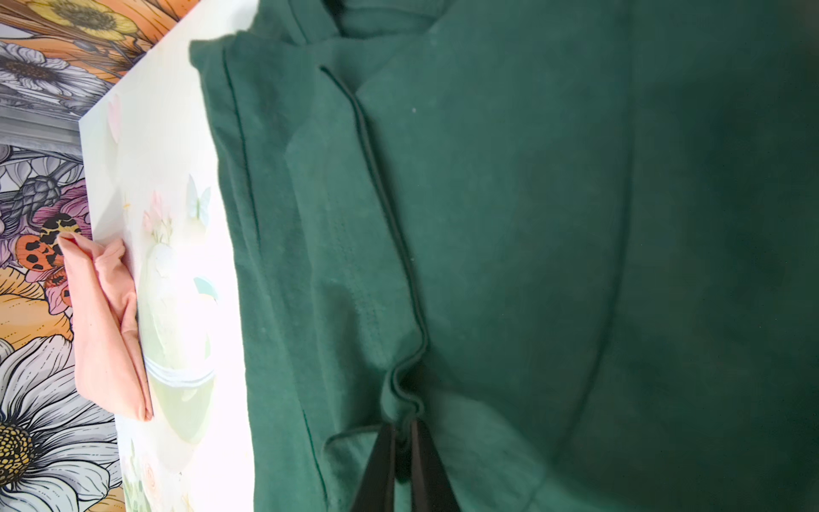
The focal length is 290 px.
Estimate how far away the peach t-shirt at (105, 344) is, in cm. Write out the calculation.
Physical size ≈ 21.4 cm
Endpoints: (91, 240), (116, 414)
Size in pixels = √((116 − 91)² + (414 − 240)²) = 176 px
Distance = focal length × physical size ÷ size in pixels = 290 × 21.4 ÷ 176 = 35.3 cm
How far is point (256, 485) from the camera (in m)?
0.185
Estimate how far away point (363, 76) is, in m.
0.107
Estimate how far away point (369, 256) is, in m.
0.111
